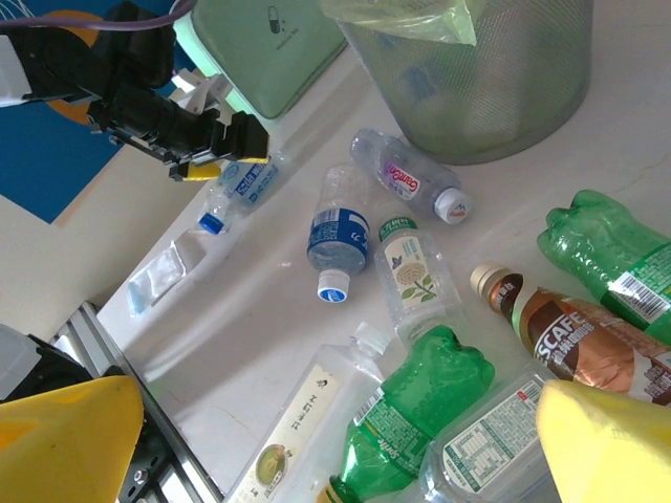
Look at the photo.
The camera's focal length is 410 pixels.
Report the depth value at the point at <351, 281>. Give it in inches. 17.5 inches, roughly.
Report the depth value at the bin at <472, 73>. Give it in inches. 14.1 inches, roughly.
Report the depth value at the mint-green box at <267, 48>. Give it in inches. 26.4 inches, roughly.
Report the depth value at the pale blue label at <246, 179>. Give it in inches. 23.4 inches, roughly.
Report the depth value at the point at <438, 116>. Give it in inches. 16.3 inches, roughly.
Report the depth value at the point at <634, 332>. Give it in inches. 9.7 inches, roughly.
